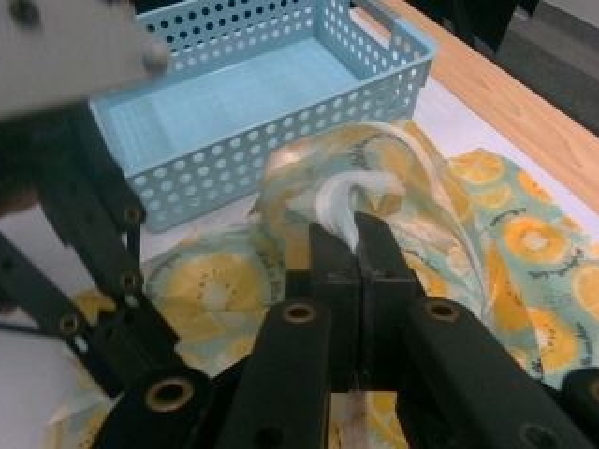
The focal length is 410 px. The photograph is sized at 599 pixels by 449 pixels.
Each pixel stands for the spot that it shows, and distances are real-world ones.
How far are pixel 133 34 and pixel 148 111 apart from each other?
0.388 meters

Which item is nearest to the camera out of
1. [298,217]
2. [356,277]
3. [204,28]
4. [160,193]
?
[356,277]

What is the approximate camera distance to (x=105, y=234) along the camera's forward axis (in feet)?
0.440

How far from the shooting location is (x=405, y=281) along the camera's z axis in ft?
0.254

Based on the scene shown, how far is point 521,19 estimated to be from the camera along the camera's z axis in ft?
5.291

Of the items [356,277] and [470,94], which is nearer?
[356,277]

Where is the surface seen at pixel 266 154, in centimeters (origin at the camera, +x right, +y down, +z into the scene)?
(-2.6, -5.7, 33.3)

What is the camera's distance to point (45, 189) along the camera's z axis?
0.125 meters

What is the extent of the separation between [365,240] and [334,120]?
262 mm

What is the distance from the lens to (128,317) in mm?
134

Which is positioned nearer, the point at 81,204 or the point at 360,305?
the point at 360,305

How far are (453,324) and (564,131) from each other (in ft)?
1.438

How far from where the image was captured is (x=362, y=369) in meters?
0.082

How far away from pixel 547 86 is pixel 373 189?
1557 millimetres

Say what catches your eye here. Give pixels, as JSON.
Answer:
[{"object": "bag", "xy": [558, 253]}]

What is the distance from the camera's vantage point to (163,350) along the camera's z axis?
0.136m

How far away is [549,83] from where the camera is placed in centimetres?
138.6

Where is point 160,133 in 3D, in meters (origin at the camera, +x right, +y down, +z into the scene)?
(-0.143, -0.093, 0.421)
